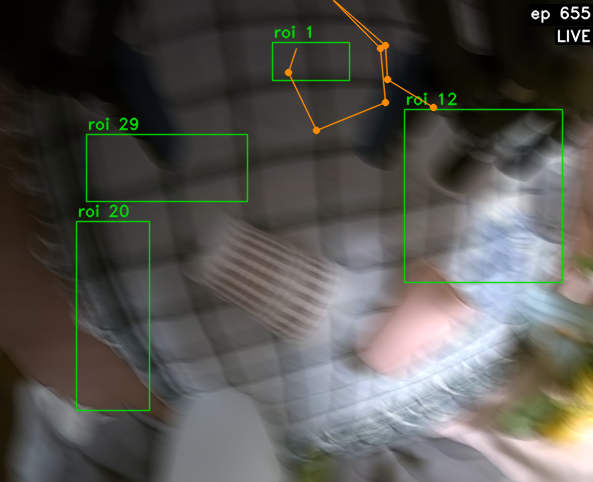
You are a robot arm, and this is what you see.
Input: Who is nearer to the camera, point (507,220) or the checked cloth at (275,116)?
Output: the checked cloth at (275,116)
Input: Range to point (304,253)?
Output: 7.7 in
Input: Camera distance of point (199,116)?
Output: 6.9 in
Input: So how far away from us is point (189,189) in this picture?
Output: 7.6 in
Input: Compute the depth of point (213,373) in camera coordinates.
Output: 10.6 in
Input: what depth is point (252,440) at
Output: 8.9 in
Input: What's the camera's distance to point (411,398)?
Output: 15.2 in
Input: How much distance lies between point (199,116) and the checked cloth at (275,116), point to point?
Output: 2.1 in
